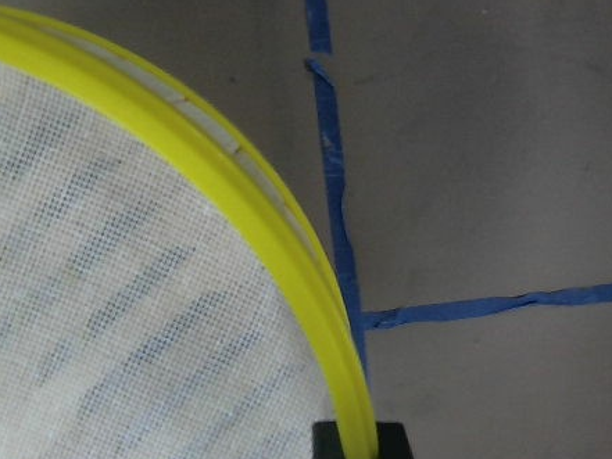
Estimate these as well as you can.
The estimated depth of the spot at column 306, row 27 from the camera is 30.2 centimetres.
Relative to the camera, the spot at column 361, row 323 sits at a depth of 33.1 centimetres.
Seen from the camera, of the spot at column 559, row 240 and the spot at column 10, row 244 the further one is the spot at column 559, row 240.
The spot at column 287, row 339 has a depth from the camera of 16.2 centimetres.
The camera sees the spot at column 594, row 397 at a depth of 34.4 centimetres.
In camera coordinates, the spot at column 554, row 384 has a depth of 34.2 centimetres.
Taking depth into account, the spot at column 554, row 384 and the spot at column 287, row 339 are 23.2 centimetres apart.
